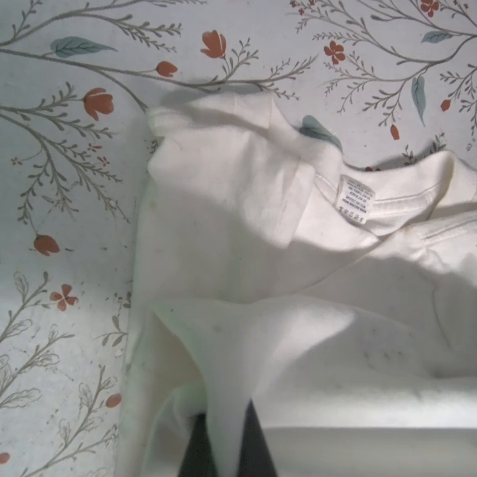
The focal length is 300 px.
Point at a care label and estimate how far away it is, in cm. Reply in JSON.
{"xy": [353, 202], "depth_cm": 18.5}
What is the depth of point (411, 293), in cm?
19.0
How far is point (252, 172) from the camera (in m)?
0.159
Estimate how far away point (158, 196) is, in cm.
15.9
